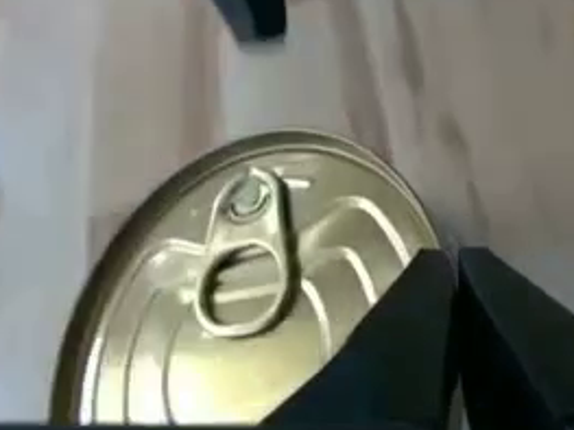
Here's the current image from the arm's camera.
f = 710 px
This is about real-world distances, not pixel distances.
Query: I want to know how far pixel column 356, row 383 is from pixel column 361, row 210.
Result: around 6.7 cm
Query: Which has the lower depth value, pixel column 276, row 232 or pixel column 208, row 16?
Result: pixel column 276, row 232
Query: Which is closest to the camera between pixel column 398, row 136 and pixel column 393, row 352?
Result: pixel column 393, row 352
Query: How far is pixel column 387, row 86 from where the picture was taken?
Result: around 18.3 cm
